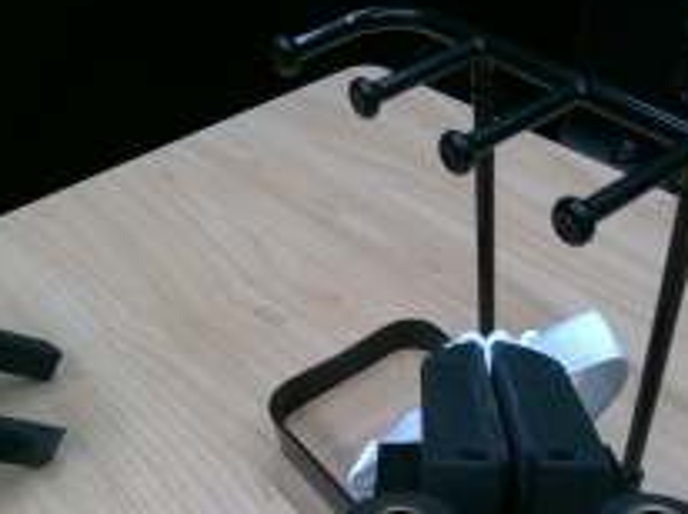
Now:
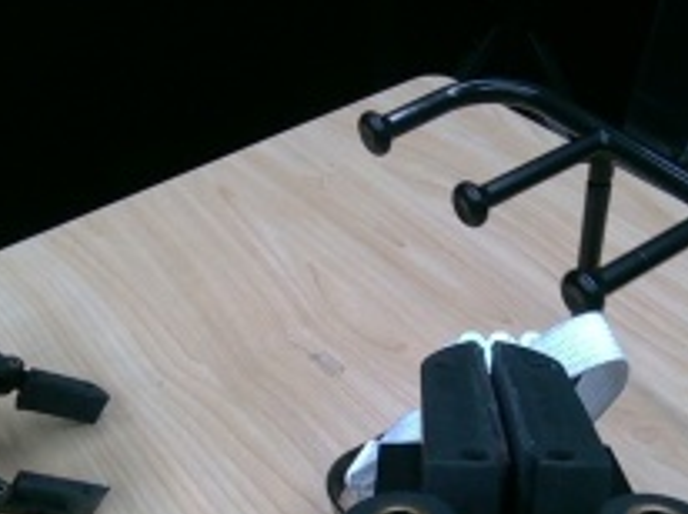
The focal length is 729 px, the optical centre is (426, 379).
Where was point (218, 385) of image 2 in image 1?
[167, 341]
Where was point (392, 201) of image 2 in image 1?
[327, 175]
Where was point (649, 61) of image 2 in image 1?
[581, 64]
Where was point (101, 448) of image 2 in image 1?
[56, 401]
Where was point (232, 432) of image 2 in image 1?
[181, 380]
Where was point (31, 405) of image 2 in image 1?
out of view
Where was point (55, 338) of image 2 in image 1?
[7, 311]
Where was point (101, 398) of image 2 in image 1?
[54, 355]
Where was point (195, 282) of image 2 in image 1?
[141, 254]
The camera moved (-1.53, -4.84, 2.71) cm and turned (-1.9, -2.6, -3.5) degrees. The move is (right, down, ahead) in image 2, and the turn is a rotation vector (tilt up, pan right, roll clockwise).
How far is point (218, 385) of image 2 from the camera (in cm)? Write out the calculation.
Match in image 1: (167, 341)
Lens distortion: small
Without the rotation = (167, 341) rotated by (1.9, 2.6, 3.5) degrees = (207, 303)
Shift in y = 303 − 385 = -82 px
Pixels from centre = 303 − 379 = -76 px
Depth = (focal length × move down − pixels from centre × move ahead) / shift = (729 × (-4.84) − (-76) × 2.71) / (-82) = (-3528.36 − (-205.96)) / (-82) = -3322.4 / (-82) = 40.5 cm
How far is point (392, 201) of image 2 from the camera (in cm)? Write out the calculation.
Match in image 1: (327, 175)
Lens distortion: small
Without the rotation = (327, 175) rotated by (1.9, 2.6, 3.5) degrees = (373, 145)
Shift in y = 145 − 201 = -56 px
Pixels from centre = 145 − 379 = -234 px
Depth = (focal length × move down − pixels from centre × move ahead) / shift = (729 × (-4.84) − (-234) × 2.71) / (-56) = (-3528.36 − (-634.14)) / (-56) = -2894.22 / (-56) = 51.7 cm
